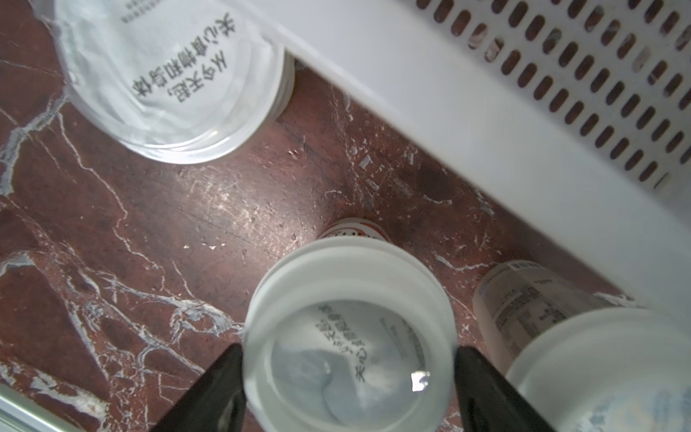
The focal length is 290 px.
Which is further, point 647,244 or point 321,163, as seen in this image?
point 321,163

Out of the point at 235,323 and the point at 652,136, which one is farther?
the point at 235,323

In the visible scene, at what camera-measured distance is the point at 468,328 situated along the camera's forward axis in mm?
173

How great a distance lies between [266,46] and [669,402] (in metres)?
0.170

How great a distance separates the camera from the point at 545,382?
94mm

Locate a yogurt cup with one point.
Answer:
(351,337)

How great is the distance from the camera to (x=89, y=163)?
15.9 centimetres

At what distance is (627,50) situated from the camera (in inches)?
4.83

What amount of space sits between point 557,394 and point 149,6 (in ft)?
0.552

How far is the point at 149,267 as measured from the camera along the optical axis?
0.174m

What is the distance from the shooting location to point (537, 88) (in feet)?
0.428

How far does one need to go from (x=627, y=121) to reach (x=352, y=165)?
13.3 centimetres

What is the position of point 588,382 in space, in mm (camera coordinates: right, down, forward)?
(72, 46, 86)

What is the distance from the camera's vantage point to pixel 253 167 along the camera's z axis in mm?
154

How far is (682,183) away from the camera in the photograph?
5.33 inches

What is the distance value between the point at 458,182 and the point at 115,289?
0.689 feet

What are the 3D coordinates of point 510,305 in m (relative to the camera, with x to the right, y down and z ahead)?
(0.075, 0.037, 0.130)
